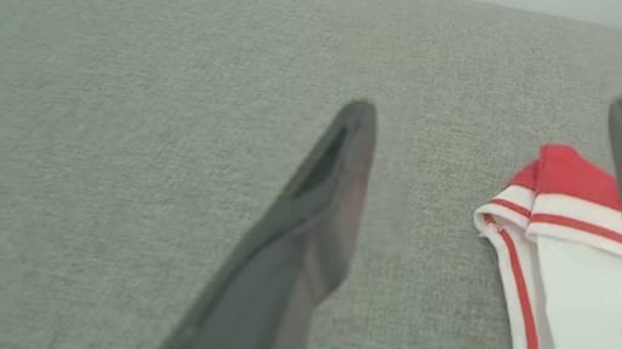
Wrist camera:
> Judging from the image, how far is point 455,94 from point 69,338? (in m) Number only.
0.188
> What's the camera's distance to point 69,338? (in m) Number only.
0.206
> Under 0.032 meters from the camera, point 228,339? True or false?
False.
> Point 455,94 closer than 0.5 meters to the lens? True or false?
True.
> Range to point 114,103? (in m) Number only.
0.293
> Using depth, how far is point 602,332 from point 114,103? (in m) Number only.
0.227
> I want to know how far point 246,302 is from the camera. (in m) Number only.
0.077
